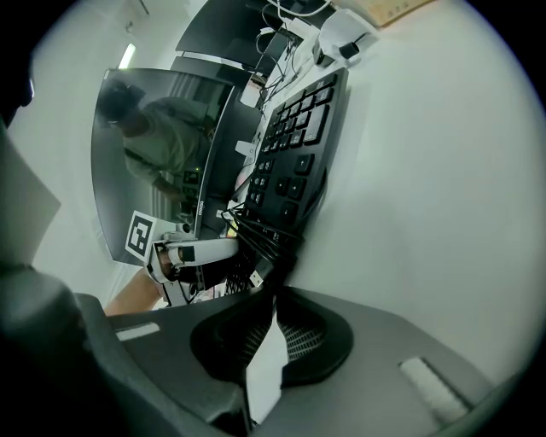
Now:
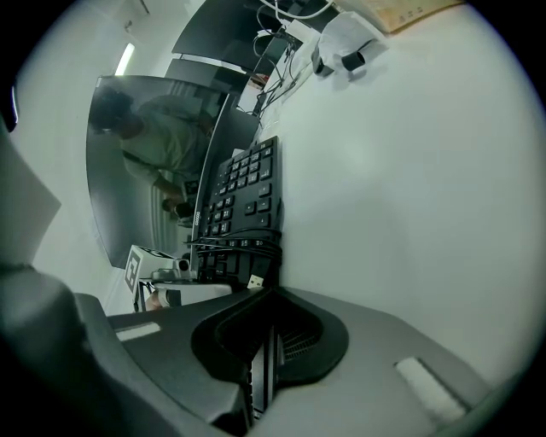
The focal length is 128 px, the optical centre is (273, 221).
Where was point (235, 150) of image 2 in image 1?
[239, 142]
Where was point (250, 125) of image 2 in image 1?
[252, 118]
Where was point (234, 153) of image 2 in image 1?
[237, 145]
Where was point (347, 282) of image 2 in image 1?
[362, 228]
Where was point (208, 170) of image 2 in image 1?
[213, 159]
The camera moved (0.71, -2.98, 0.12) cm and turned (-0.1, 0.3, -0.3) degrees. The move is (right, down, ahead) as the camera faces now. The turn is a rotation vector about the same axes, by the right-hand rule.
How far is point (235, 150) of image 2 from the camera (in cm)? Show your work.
Same point in image 1: (239, 142)
Lens distortion: too large to triangulate
Depth by eye: about 34.5 cm
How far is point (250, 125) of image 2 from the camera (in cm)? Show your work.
Same point in image 1: (252, 118)
Lens distortion: too large to triangulate
Depth by eye: about 31.5 cm
